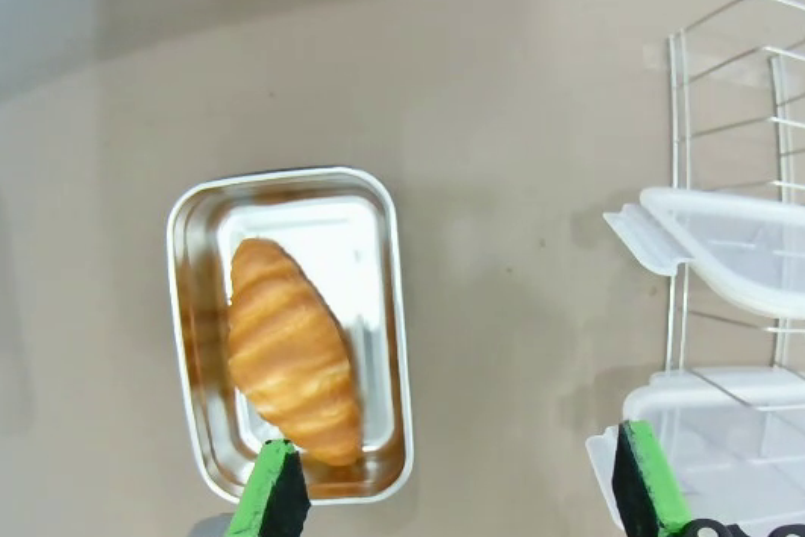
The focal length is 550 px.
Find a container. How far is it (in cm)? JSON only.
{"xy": [329, 214], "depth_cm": 32.6}
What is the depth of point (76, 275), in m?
0.324
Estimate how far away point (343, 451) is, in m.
0.325
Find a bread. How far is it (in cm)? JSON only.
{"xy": [291, 369], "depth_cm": 29.6}
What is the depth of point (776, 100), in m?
0.331
